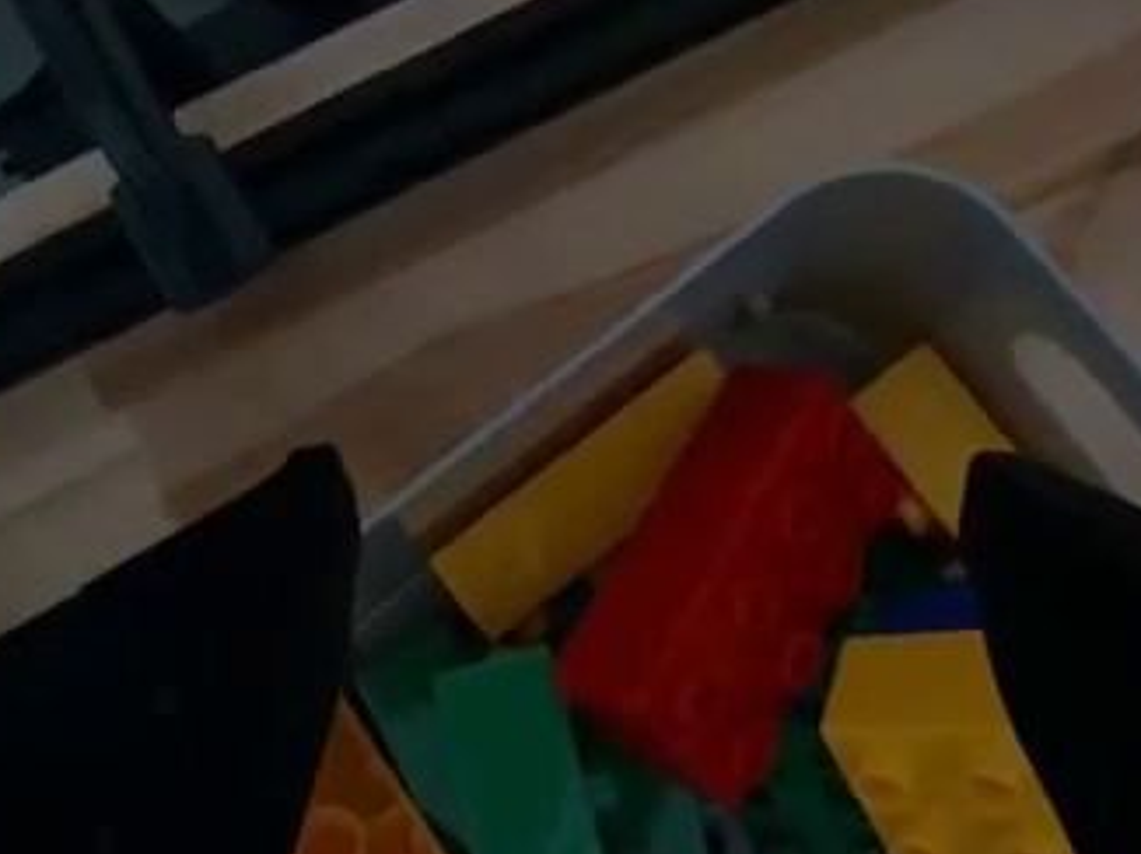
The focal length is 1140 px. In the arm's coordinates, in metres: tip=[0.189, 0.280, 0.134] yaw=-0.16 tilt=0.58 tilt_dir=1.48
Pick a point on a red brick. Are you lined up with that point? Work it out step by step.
Red brick: pixel (740, 575)
Where the gripper would land: (661, 543)
Gap right in the picture ≈ 0.012 m
Gap up in the picture ≈ -0.005 m
Picture right, in the arm's axes = (cos(yaw), sin(yaw)) = (cos(-0.16), sin(-0.16)) = (0.987, -0.159)
Picture up, in the arm's axes = (-sin(yaw), cos(yaw)) = (0.159, 0.987)
Move = gap right × picture right + gap up × picture up = 0.012 × (0.987, -0.159) + (-0.005) × (0.159, 0.987) = (0.011, -0.007) m
New position = tip + move = (0.189, 0.280) + (0.011, -0.007) = (0.200, 0.273) m
Distance to move = √(0.011² + (-0.007)²) = 0.013 m
Lined up (within 0.02 m)? 0.013 < 0.02, so yes
